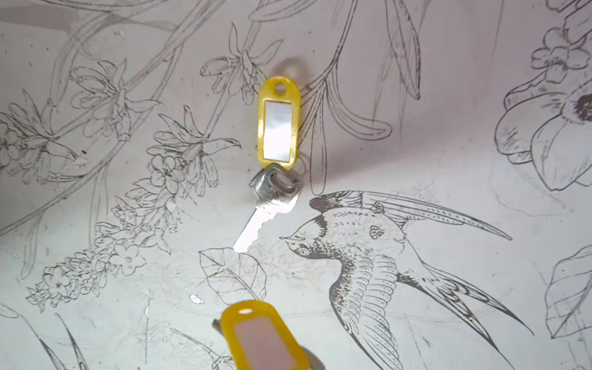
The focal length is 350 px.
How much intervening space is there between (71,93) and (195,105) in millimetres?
73

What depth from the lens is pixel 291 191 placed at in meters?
0.196

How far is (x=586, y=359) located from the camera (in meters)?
0.195

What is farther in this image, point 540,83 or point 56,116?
point 56,116

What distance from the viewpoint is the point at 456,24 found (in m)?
0.183

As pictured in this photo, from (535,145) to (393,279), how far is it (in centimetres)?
9.8

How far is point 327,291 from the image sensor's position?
202 millimetres

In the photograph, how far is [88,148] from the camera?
8.00 inches

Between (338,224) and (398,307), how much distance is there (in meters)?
0.058

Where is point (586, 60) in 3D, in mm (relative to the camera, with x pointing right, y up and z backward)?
(142, 56, -180)

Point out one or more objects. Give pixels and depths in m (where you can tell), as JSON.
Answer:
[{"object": "hanging key", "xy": [268, 349]}, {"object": "bench", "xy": [495, 289], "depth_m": 0.194}]

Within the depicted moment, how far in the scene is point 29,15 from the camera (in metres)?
0.198

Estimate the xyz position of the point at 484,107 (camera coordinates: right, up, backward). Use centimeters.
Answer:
(9.6, 3.6, -18.5)

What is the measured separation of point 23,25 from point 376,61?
0.644 ft

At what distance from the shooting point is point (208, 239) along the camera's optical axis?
203 mm

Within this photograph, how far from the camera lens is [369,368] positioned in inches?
8.06
